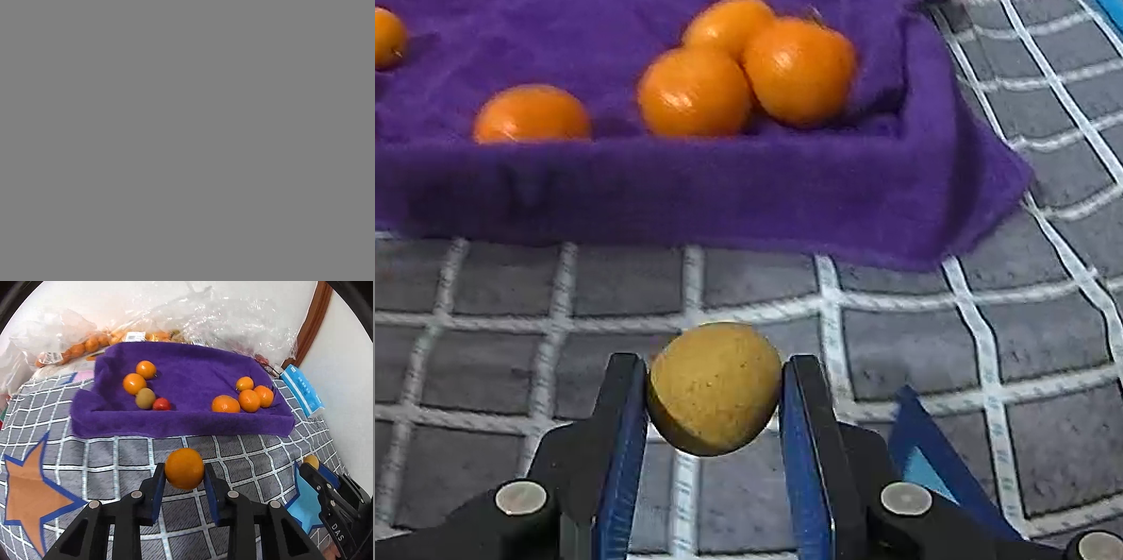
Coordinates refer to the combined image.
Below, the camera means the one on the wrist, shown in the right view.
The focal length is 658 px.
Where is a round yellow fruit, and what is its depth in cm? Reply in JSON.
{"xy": [714, 387], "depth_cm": 10.8}
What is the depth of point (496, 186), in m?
0.21
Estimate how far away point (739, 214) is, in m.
0.21
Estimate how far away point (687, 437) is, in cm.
10.7
